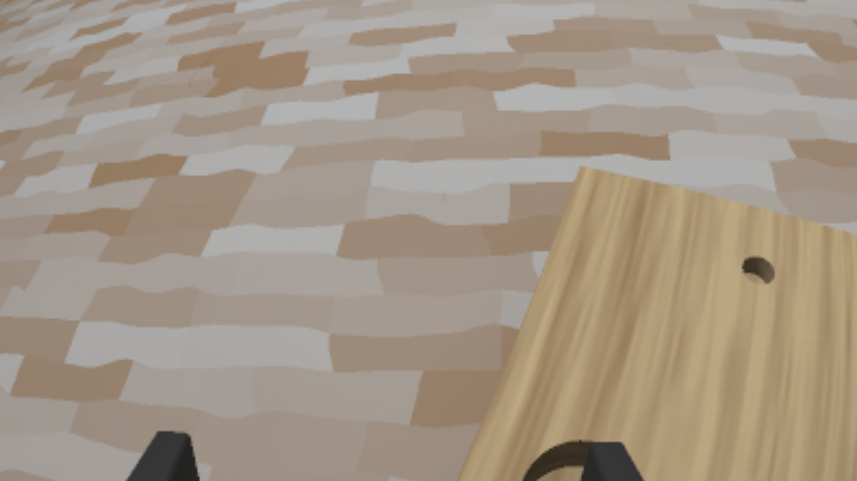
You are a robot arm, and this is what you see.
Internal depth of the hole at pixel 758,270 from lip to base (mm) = 7
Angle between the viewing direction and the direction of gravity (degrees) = 42
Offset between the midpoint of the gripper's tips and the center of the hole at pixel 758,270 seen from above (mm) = 106
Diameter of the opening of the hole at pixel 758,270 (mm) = 9
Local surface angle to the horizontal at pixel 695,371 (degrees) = 0
